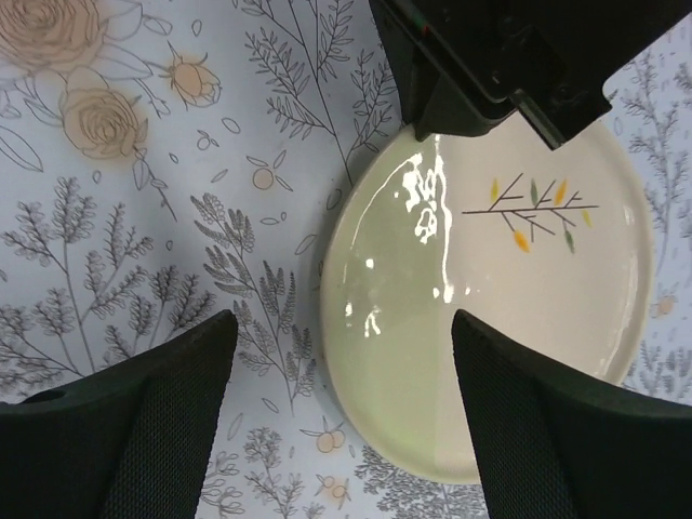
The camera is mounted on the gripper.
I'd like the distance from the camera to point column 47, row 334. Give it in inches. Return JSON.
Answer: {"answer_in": 6.6}
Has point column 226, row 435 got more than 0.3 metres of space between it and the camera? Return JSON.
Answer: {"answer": false}
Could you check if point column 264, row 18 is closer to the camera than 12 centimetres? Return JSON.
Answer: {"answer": false}
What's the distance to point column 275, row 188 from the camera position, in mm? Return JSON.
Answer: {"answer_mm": 189}
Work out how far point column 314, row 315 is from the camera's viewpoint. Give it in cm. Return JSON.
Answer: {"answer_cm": 20.4}
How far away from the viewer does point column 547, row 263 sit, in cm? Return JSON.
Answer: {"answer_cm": 23.6}
